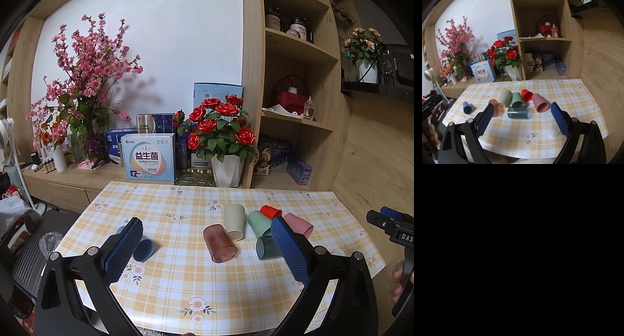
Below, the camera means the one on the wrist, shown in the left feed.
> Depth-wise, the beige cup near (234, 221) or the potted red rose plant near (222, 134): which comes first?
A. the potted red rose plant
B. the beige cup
B
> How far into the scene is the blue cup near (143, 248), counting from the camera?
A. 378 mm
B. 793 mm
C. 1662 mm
A
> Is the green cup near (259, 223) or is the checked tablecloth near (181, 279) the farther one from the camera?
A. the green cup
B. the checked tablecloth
A
